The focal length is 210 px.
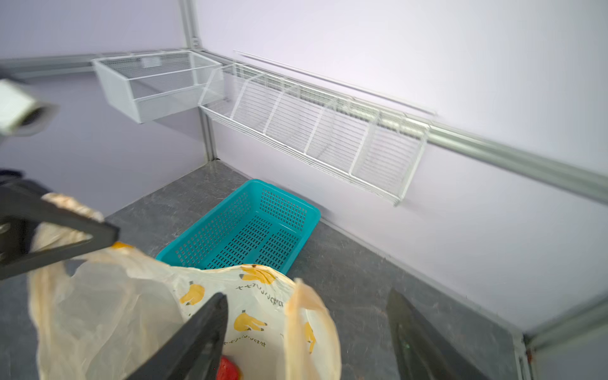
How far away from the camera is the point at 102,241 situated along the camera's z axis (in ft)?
0.609

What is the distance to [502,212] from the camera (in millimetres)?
473

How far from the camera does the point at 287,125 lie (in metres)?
0.660

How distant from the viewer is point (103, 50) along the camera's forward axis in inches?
20.87

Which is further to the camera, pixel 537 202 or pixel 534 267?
pixel 534 267

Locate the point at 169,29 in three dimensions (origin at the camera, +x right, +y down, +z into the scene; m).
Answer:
(-0.412, -0.430, 0.637)

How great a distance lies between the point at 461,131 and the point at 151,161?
906mm

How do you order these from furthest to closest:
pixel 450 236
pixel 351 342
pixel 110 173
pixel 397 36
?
pixel 110 173 → pixel 450 236 → pixel 351 342 → pixel 397 36

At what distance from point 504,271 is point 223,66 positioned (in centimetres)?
93.5

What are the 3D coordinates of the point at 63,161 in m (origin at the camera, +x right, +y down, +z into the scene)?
(-0.622, -0.051, 0.543)

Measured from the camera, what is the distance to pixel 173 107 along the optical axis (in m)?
0.577

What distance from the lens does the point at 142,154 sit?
0.699 meters

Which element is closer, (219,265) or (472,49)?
(472,49)

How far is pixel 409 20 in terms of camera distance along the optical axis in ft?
1.335

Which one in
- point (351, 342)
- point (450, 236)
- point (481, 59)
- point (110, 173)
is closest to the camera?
point (481, 59)

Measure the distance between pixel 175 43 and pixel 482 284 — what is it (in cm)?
110.8

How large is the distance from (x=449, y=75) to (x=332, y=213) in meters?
0.479

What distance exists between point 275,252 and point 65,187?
0.580 metres

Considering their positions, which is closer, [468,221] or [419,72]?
[419,72]

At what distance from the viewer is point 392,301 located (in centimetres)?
9.1

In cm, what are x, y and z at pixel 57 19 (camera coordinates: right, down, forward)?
(-53.0, -32.3, 45.1)

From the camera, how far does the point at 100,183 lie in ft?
2.057

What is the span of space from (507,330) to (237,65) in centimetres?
100.8
